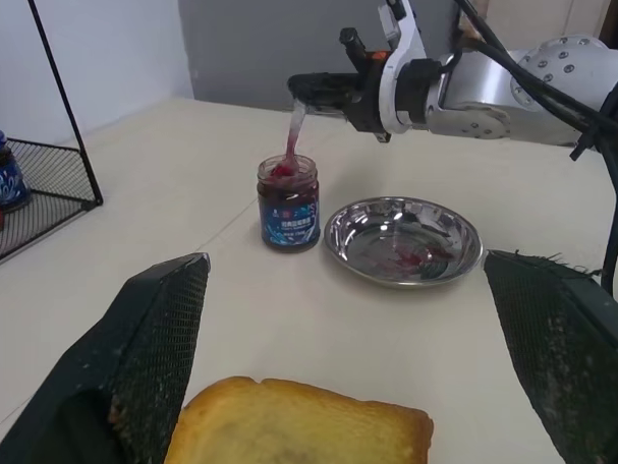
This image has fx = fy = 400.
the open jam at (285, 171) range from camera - 34.9 cm
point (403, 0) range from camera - 30.6 cm
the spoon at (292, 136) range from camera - 38.3 cm
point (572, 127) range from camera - 24.5 cm
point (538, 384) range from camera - 7.9 cm
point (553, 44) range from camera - 25.3 cm
